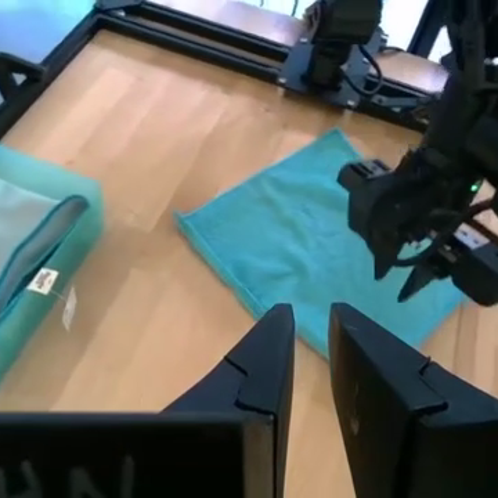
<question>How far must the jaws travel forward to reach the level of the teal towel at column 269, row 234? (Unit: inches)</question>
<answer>16.9 inches or so.</answer>
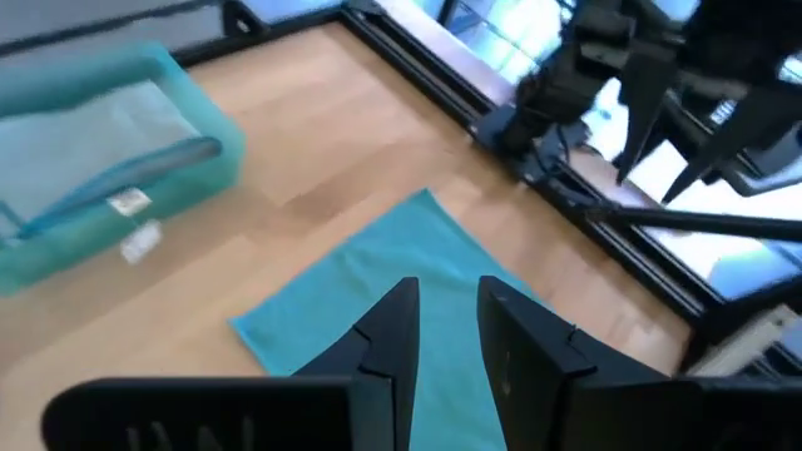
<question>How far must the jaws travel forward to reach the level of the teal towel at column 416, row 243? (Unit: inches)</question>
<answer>14.1 inches or so.</answer>
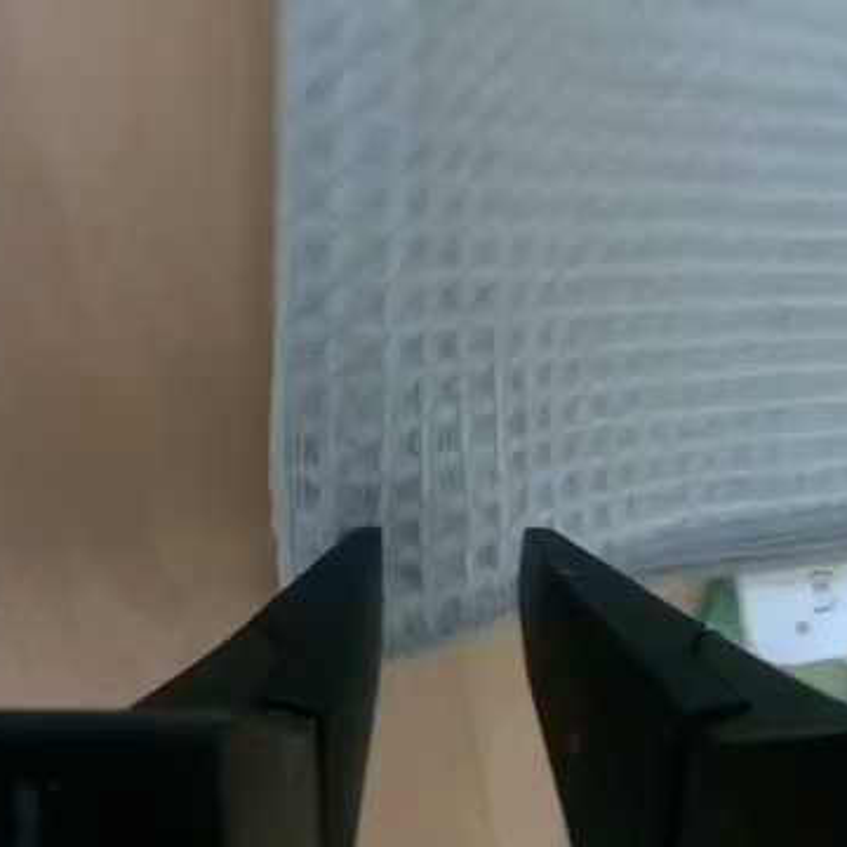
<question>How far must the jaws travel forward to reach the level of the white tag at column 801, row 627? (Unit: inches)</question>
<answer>1.9 inches or so.</answer>
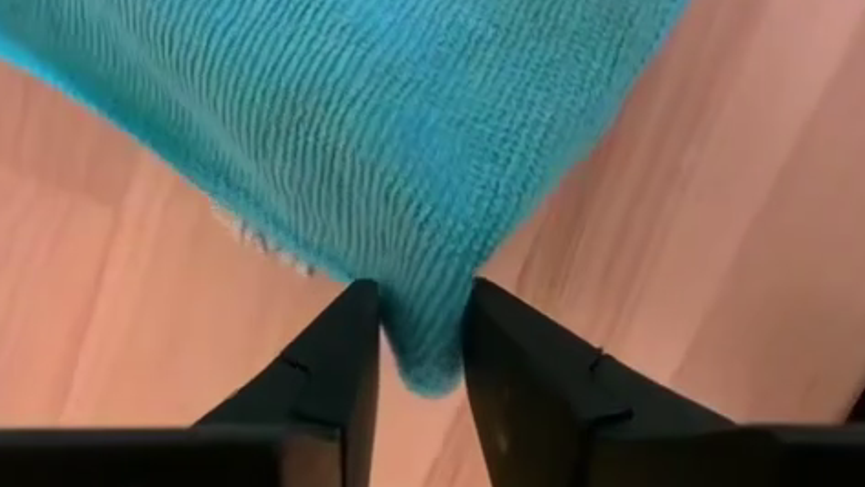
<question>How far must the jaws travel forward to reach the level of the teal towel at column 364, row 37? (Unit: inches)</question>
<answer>1.3 inches or so.</answer>
